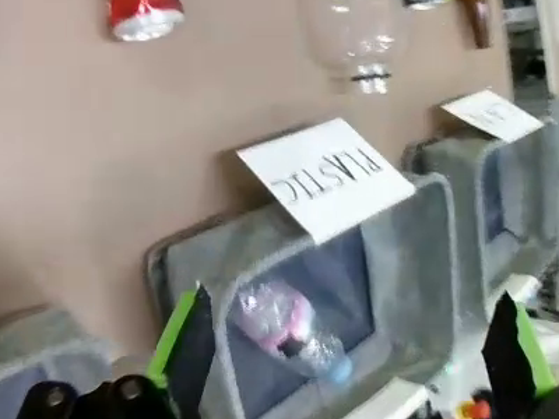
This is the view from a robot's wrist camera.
[INFO] viewer distance to the spot at pixel 115,225: 14.3 in.
[INFO] the spot at pixel 35,271 depth value: 12.7 in.
[INFO] farthest of the spot at pixel 278,108 and the spot at pixel 6,105: The spot at pixel 278,108.
